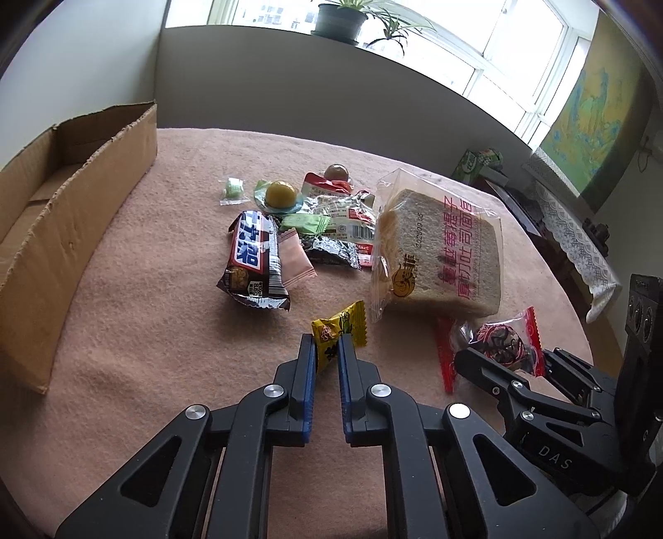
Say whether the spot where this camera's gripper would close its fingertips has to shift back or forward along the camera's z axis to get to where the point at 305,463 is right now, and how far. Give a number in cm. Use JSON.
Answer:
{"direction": "back", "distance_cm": 3.7}

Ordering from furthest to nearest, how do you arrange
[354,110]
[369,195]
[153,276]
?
[354,110] > [369,195] > [153,276]

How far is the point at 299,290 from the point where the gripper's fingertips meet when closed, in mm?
40

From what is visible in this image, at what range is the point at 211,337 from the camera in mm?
120

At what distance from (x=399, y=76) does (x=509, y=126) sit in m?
1.666

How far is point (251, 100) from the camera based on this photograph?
57.9cm

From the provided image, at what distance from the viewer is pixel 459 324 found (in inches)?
6.21

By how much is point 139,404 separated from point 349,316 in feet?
0.385

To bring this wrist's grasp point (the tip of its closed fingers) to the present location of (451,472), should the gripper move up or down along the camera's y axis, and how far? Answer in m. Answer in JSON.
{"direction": "down", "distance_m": 0.020}

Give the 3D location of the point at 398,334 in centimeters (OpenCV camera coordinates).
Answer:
(4.6, 3.8, 15.6)

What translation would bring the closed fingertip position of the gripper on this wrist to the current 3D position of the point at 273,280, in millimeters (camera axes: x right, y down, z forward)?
(-29, -32, 8)

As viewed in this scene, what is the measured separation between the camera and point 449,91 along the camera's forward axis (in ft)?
2.022

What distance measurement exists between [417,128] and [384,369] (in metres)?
0.856

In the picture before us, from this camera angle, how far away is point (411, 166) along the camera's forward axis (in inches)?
14.75

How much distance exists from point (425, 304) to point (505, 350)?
6.7cm

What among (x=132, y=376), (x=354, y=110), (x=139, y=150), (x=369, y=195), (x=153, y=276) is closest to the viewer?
(x=132, y=376)

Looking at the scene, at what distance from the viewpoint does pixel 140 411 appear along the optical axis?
0.270ft

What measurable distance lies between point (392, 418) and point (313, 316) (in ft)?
0.294

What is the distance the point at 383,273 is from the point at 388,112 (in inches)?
29.67

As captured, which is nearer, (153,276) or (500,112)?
(153,276)

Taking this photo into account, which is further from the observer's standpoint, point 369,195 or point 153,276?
point 369,195

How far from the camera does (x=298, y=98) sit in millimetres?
603

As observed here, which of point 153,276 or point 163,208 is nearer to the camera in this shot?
point 153,276

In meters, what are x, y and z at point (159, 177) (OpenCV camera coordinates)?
(-0.159, -0.093, 0.191)

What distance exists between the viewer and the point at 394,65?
0.547m

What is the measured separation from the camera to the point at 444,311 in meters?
0.156

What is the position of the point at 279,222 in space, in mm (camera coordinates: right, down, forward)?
(-36, -40, 189)
